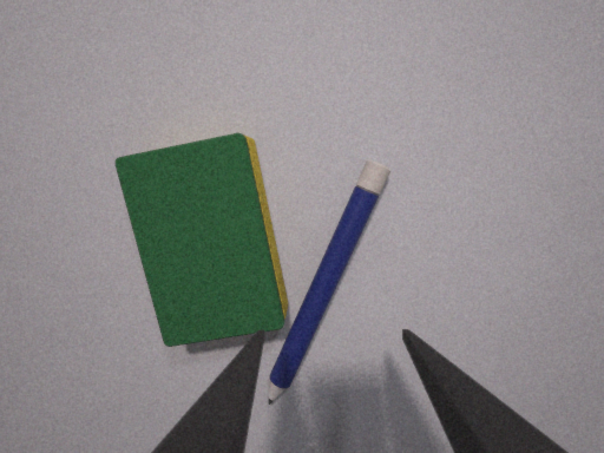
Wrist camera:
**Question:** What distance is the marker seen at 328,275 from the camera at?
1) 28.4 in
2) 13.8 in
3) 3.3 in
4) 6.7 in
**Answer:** 4

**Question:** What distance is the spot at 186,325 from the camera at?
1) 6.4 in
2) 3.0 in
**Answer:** 1

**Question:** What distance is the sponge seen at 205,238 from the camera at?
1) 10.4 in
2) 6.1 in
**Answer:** 2

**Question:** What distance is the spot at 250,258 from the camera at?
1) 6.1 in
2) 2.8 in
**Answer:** 1

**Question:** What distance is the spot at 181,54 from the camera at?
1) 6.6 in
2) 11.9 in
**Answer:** 1

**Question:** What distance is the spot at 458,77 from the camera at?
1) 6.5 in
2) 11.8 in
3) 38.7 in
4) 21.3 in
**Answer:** 1

